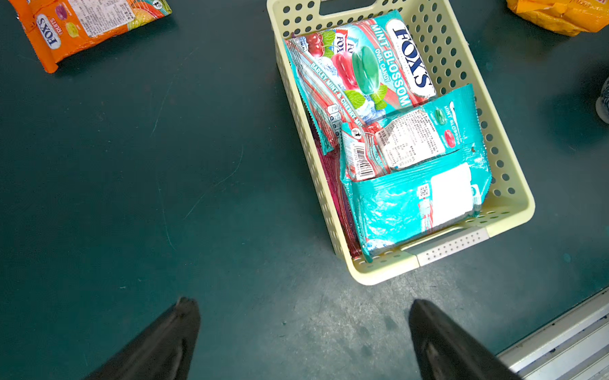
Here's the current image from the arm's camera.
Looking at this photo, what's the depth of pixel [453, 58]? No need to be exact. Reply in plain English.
Depth: 268 mm.
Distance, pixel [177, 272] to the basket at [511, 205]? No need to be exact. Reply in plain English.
Around 378 mm, point to point.
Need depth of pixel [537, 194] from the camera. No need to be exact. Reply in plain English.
That's 329 mm.
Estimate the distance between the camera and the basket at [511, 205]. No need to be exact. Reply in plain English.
I'd say 250 mm.
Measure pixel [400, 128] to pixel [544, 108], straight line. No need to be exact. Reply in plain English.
Looks like 300 mm.
